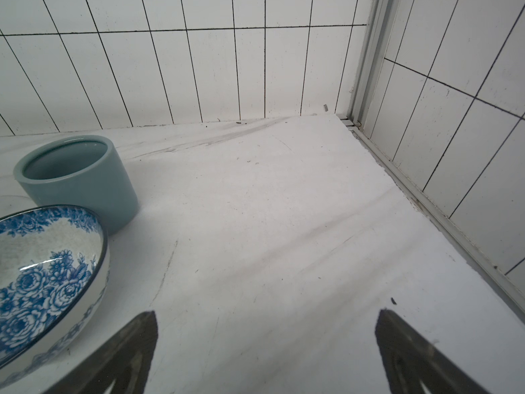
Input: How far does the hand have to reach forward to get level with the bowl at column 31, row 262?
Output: 3.3 inches
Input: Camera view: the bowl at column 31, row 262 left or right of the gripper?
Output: left
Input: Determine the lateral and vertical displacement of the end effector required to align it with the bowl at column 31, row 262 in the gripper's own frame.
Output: left by 8.0 inches; down by 1.8 inches
